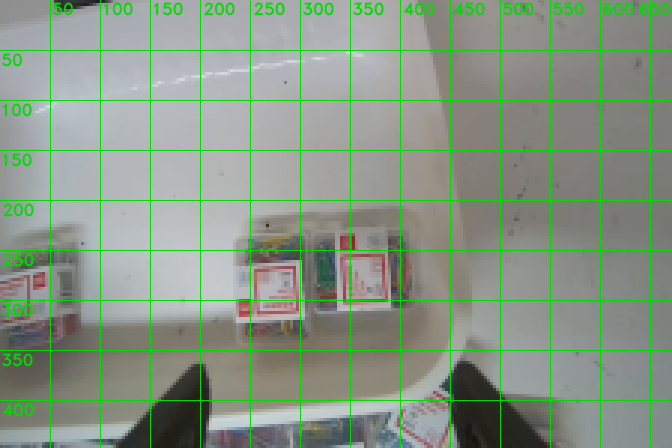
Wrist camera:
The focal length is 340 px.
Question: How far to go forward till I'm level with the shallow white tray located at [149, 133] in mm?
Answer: 214 millimeters

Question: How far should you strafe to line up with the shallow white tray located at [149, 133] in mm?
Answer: 151 millimeters left

